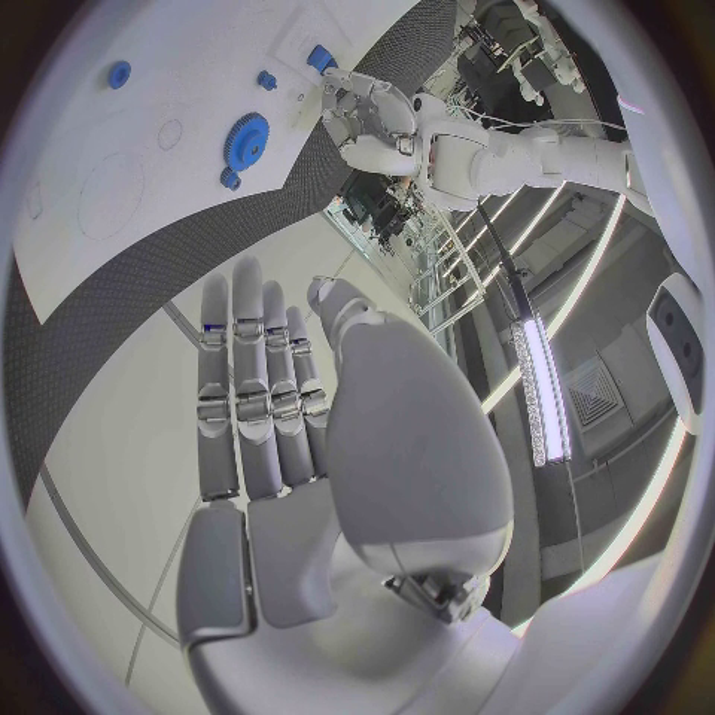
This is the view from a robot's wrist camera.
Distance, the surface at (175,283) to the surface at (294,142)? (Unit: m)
around 0.256 m
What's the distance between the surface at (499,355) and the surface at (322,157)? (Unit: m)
around 2.256 m
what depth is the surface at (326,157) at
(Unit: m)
around 0.376 m
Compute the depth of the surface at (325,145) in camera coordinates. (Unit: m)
around 0.323 m
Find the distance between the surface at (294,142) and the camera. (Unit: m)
around 0.239 m
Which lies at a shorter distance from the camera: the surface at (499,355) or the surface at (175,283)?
the surface at (175,283)
